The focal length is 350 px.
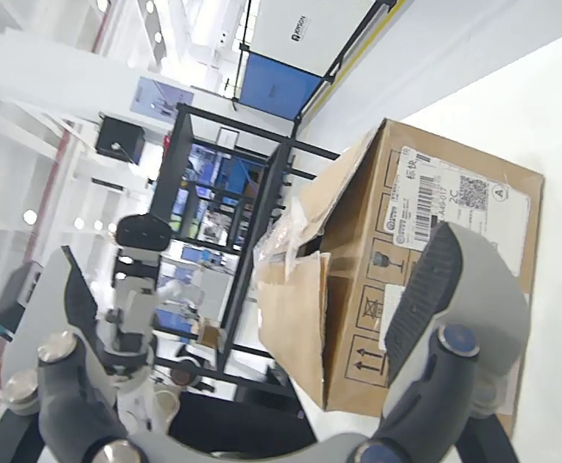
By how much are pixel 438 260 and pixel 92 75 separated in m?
4.707

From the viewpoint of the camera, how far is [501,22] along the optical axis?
1.414 meters

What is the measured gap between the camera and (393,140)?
30.7 cm

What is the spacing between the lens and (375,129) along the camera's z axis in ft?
1.043

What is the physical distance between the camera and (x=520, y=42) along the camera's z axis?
1289mm

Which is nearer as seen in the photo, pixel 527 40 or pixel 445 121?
pixel 445 121

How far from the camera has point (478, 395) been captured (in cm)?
7.7

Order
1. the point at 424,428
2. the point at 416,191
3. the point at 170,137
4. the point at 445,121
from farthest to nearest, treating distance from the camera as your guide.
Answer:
the point at 170,137 > the point at 445,121 > the point at 416,191 > the point at 424,428

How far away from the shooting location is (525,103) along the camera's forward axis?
35.7cm

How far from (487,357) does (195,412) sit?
1119 mm

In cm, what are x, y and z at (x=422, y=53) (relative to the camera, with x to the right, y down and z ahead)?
(85.6, -105.3, 206.7)

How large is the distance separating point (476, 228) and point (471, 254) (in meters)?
0.262

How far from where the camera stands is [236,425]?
3.487 ft

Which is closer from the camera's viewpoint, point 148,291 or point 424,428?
point 424,428

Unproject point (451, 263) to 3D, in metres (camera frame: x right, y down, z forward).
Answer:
(0.039, 0.008, 0.083)

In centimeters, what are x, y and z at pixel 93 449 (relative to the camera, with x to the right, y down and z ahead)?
(-3.3, 3.8, 6.2)

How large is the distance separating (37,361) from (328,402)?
0.255 m

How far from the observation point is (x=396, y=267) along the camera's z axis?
0.999 feet

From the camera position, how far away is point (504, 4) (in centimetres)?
141.2

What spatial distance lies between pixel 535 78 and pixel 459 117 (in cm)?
12.8

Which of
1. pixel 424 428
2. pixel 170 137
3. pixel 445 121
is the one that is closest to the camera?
pixel 424 428

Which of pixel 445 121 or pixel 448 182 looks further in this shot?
pixel 445 121

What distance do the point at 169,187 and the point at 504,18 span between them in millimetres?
1517
